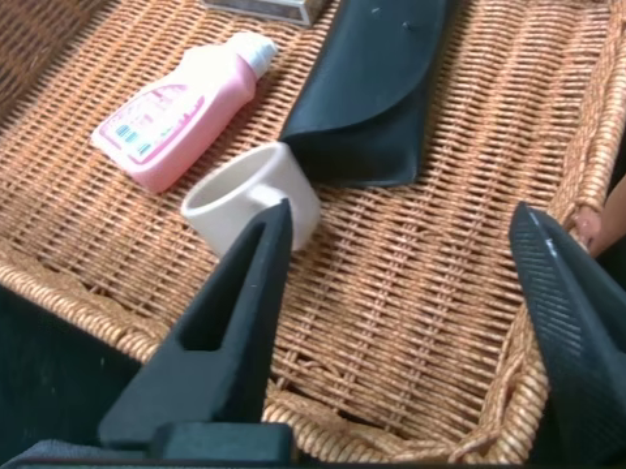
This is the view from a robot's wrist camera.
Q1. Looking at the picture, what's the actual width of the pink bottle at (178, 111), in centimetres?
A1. 4.7cm

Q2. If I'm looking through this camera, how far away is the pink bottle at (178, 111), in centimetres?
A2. 24.0cm

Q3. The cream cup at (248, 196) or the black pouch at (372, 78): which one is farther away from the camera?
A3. the black pouch

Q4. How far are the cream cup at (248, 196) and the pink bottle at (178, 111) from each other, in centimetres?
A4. 9.7cm

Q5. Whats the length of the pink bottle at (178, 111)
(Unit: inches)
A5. 4.5in

